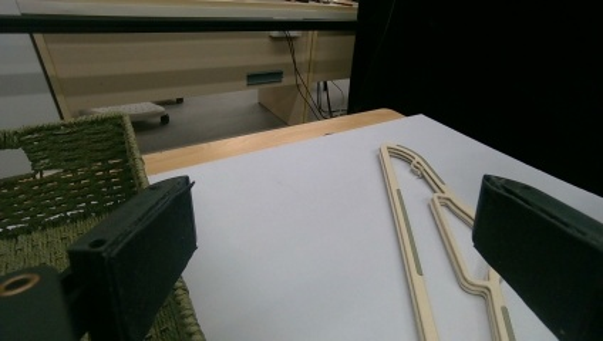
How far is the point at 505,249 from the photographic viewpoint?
82 millimetres

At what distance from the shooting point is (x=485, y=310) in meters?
0.30

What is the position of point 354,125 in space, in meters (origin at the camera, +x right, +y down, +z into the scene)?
(0.118, -0.100, 0.689)

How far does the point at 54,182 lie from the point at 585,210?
69.4 centimetres

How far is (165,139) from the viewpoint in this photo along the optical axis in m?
1.71

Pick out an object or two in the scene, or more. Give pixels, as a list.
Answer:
- hanger (408,235)

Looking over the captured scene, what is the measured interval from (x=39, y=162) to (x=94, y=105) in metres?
1.17

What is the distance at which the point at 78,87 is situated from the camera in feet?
3.97

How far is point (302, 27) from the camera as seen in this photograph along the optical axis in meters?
1.25

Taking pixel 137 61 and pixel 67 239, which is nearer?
pixel 67 239

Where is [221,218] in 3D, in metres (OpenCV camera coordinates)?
(-0.099, 0.058, 0.378)

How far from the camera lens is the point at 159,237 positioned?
7.6cm

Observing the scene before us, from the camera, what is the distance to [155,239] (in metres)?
0.07

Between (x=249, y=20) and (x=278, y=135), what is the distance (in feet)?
2.26

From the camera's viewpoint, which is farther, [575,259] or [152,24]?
[152,24]

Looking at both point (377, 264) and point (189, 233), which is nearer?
point (189, 233)

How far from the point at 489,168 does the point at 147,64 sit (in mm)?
1320

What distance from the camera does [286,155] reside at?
1.692 feet
